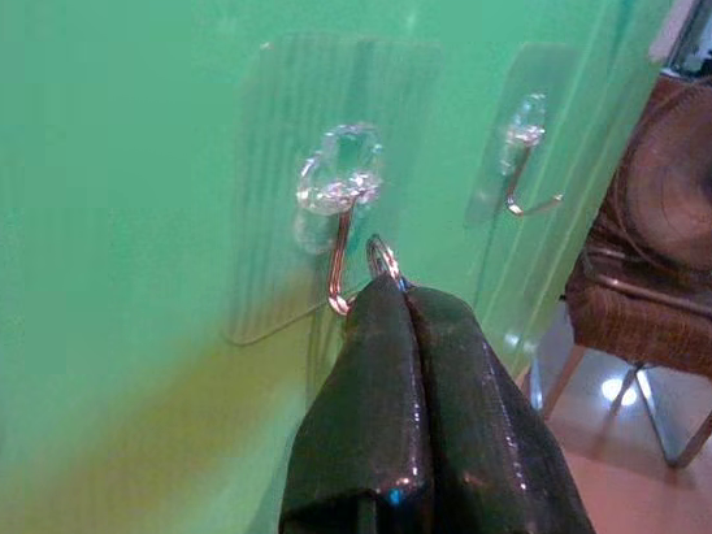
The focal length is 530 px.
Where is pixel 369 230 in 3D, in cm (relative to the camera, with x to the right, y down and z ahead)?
(0.3, -0.8, 11.5)

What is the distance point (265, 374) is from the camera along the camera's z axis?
0.11 meters

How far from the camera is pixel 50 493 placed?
81 mm

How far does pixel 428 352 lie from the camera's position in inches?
3.01

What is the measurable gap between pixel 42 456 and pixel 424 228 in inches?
3.79

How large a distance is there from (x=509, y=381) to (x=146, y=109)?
59mm

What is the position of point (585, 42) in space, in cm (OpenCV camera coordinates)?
(7.7, -7.6, 17.6)

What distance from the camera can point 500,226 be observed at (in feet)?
0.63

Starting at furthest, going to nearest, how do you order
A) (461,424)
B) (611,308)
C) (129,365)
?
(611,308)
(129,365)
(461,424)

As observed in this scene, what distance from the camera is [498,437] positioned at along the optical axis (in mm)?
61

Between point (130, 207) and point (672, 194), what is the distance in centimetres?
121.4

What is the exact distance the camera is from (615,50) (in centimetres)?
21.3

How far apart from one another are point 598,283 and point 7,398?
3.956 ft

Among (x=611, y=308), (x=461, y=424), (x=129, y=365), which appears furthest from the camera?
(x=611, y=308)

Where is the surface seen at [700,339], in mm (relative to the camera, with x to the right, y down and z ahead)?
(700, 148, 1058)

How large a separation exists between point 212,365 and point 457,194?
83 millimetres

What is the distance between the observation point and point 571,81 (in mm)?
183

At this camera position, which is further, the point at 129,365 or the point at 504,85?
the point at 504,85

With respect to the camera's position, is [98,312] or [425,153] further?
[425,153]

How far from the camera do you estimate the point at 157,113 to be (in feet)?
0.21

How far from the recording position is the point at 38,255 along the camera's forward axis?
0.06m

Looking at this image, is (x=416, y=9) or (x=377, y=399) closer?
(x=377, y=399)
